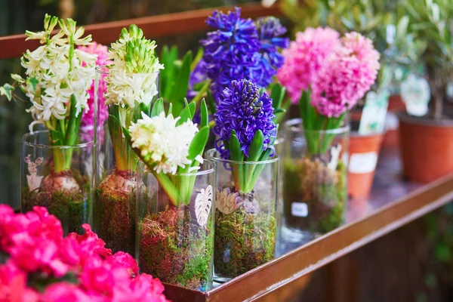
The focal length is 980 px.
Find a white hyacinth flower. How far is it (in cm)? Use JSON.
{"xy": [57, 72], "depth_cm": 126.0}
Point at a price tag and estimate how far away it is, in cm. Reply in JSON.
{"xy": [416, 95], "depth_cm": 186.8}
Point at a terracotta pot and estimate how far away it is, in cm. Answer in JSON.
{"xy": [362, 163], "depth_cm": 172.6}
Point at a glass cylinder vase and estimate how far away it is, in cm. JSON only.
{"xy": [118, 160], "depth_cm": 126.9}
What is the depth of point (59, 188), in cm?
131.1
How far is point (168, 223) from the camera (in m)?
1.200
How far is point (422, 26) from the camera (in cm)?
176.1
